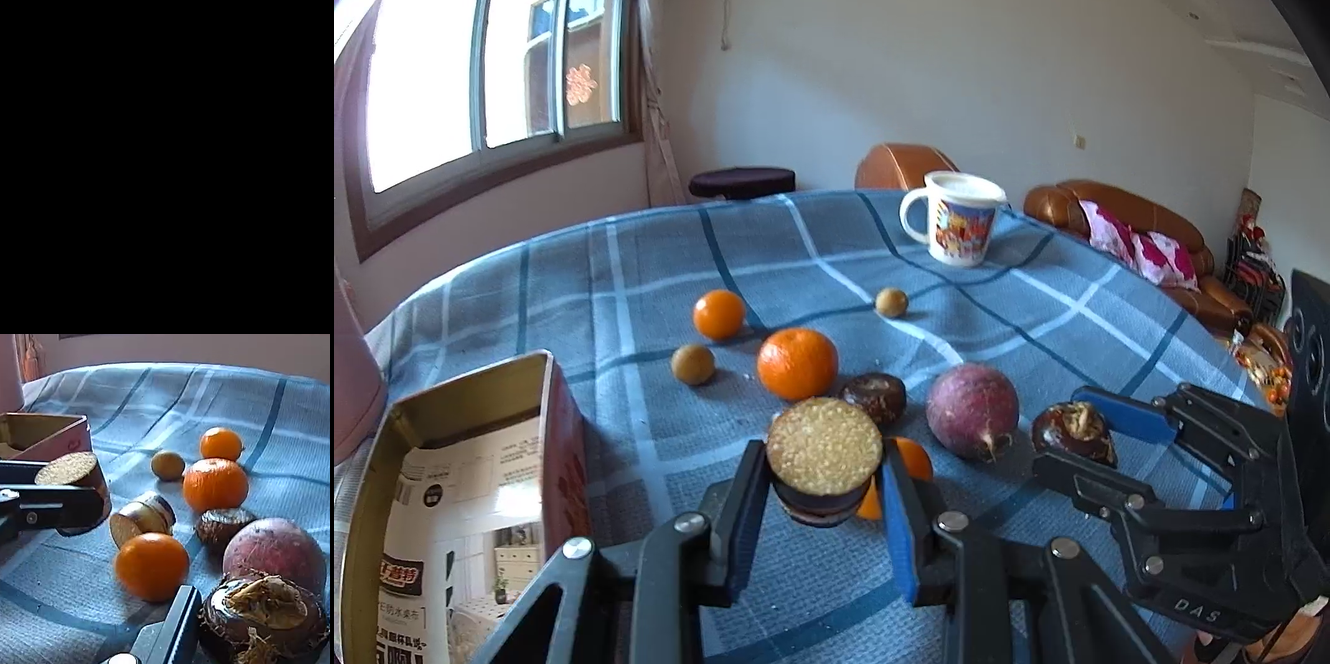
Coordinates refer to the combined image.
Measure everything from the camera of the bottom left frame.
Estimate the camera's range to the dark brown husked fruit @ column 264, row 628. No need to be exact.
Roughly 0.09 m
What's the range from the camera to the spot at pixel column 89, row 513? No need to be exact.
Roughly 0.16 m
In this picture, how far from the camera is the spot at pixel column 242, row 433? No need to be exact.
Roughly 0.39 m
is the spot at pixel column 256, row 365 nearer to camera compared to the spot at pixel column 182, row 649
(Y/N)
N
